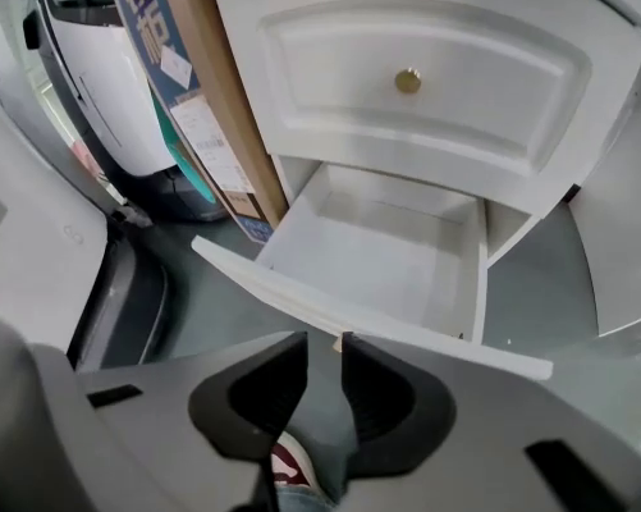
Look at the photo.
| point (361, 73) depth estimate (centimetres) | 13.0 |
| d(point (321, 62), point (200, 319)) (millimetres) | 608 |
